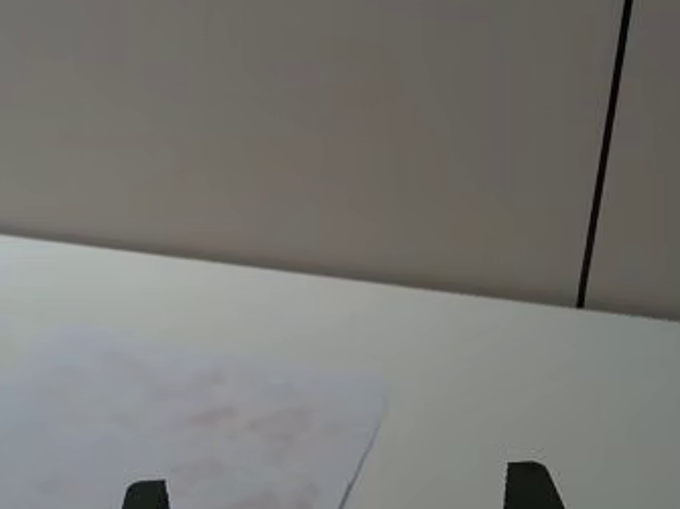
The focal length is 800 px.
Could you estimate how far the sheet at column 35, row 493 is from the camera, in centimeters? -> about 35.1 cm
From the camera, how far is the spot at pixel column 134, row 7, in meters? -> about 0.486 m
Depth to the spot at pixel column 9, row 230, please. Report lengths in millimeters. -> about 585 mm
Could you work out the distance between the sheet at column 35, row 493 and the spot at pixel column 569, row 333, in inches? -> about 11.8 in
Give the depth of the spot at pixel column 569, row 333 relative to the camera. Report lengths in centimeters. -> about 46.6 cm
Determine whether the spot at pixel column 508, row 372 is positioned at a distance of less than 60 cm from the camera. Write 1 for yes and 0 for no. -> 1
